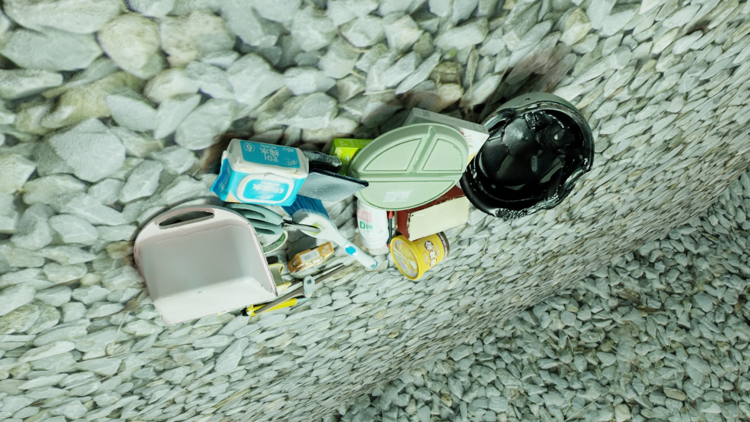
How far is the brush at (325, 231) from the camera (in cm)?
106.2
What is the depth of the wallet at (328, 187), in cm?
92.4
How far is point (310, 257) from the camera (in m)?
1.139
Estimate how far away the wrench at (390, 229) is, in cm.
121.2
